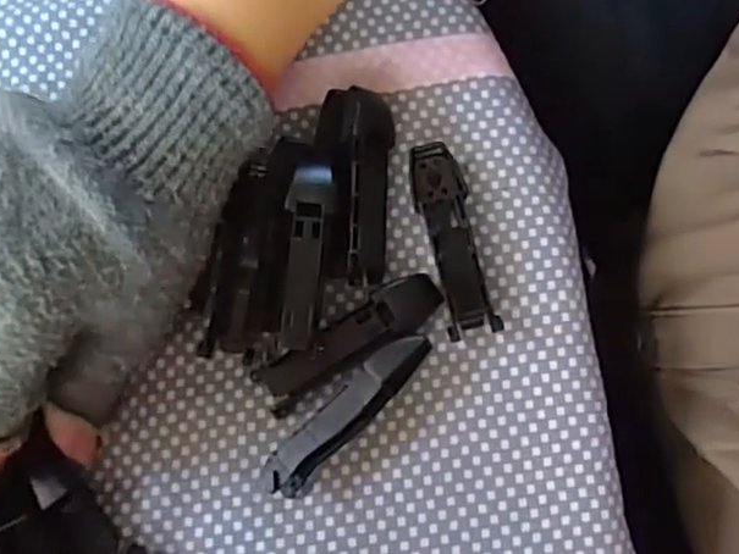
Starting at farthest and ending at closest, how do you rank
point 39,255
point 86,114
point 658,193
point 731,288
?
point 658,193 > point 731,288 > point 86,114 > point 39,255

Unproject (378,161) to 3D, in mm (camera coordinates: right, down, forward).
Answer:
(3, -40, 264)

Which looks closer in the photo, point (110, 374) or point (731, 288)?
point (110, 374)

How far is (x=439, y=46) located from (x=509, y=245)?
0.265ft

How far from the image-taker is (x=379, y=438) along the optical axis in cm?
25.9

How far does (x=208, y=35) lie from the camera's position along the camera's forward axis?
0.749ft

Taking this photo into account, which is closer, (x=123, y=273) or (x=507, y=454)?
(x=123, y=273)

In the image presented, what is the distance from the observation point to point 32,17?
29.5 centimetres

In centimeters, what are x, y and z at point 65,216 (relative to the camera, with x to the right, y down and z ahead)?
(-8.4, -1.7, 21.5)

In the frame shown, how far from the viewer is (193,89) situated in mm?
230

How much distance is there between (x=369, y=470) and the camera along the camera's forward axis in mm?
257

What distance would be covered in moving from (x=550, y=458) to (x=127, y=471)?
143 mm

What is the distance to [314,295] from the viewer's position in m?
0.247

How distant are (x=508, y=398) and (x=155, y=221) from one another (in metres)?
0.129

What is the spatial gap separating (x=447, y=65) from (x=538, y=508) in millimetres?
162

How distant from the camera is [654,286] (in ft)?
1.042

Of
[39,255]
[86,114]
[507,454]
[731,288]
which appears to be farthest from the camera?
[731,288]

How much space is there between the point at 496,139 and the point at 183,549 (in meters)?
0.179

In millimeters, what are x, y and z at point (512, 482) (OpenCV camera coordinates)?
(48, 69, 254)

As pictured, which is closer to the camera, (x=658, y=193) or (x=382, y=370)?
(x=382, y=370)

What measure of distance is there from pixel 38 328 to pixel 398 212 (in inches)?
4.91

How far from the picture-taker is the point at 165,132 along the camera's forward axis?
228 millimetres

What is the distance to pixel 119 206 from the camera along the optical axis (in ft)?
0.702
